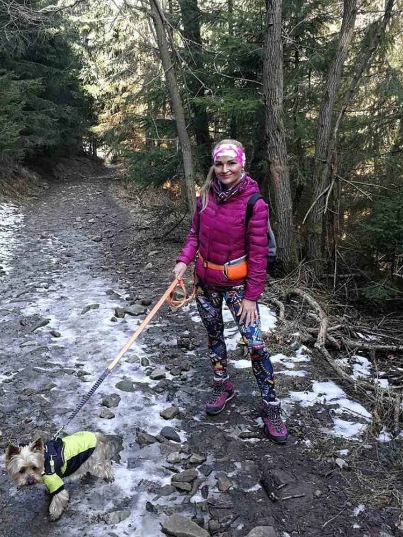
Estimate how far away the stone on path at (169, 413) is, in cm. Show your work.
Opposite edges: (162, 418), (178, 407)
Real span ≈ 19.5 cm
Span in pixels = √((178 - 162)² + (418 - 407)²) = 19 px
Focal length ≈ 420 px
Distance = focal length × real span / span in pixels = 420 × 19.5 / 19 = 431.1 cm
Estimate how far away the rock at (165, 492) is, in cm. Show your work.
Opposite edges: (152, 499), (175, 489)
Real span ≈ 19.8 cm
Span in pixels = √((175 - 152)² + (499 - 489)²) = 25 px
Distance = focal length × real span / span in pixels = 420 × 19.8 / 25 = 332.6 cm
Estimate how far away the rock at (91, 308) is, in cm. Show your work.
Opposite edges: (81, 312), (99, 304)
Real span ≈ 32.9 cm
Span in pixels = √((99 - 81)² + (312 - 304)²) = 20 px
Distance = focal length × real span / span in pixels = 420 × 32.9 / 20 = 690.9 cm
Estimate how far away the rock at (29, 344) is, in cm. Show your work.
Opposite edges: (20, 346), (37, 342)
Real span ≈ 24.5 cm
Span in pixels = √((37 - 20)² + (346 - 342)²) = 17 px
Distance = focal length × real span / span in pixels = 420 × 24.5 / 17 = 605.3 cm
